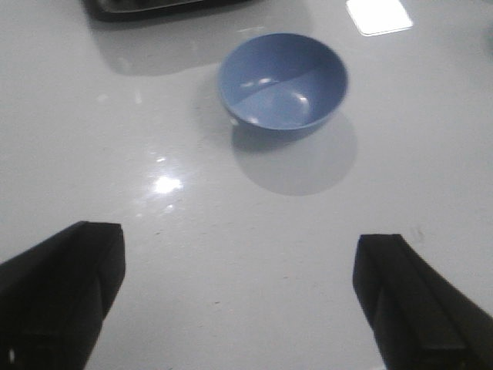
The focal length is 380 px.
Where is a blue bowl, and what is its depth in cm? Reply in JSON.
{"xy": [283, 81], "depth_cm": 44.3}
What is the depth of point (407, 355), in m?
0.076
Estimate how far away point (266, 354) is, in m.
0.303
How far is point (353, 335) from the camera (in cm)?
31.0
